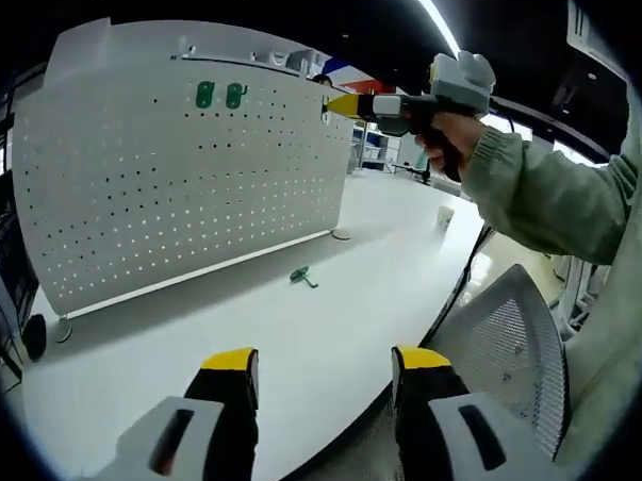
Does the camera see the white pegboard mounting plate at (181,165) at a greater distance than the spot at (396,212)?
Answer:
no
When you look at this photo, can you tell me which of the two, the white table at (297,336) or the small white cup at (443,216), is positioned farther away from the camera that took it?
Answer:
small white cup
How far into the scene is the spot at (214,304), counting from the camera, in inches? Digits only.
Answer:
13
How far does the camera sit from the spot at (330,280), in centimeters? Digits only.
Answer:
42
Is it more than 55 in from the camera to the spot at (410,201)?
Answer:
no
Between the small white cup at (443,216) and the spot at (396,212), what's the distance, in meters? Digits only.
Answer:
0.20
